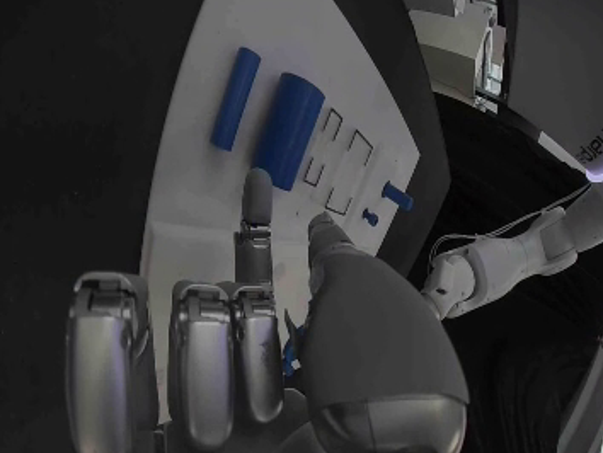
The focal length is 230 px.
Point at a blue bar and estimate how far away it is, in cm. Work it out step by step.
Pixel: (244, 68)
Edge pixels: (220, 146), (250, 52)
Size in pixels = sqrt((250 - 220)**2 + (146 - 52)**2) = 99 px
True size ~ 4.9 cm
Distance from the camera = focal length * true size / size in pixels = 230 * 4.9 / 99 = 11.4 cm
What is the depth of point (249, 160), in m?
0.16
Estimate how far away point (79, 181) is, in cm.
9.9
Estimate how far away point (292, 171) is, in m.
0.15
